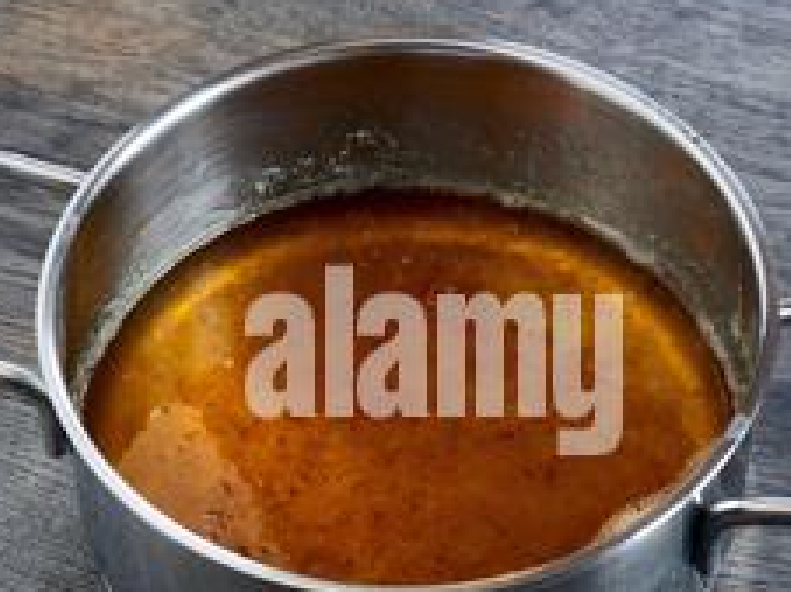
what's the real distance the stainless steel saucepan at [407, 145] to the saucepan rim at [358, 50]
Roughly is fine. ~40 millimeters
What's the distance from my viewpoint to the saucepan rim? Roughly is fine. Depth: 1075 millimeters.
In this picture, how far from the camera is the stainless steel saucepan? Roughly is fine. Depth: 1102 millimeters.
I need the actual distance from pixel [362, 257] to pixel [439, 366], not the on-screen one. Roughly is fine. Straight line: 51 millimeters.
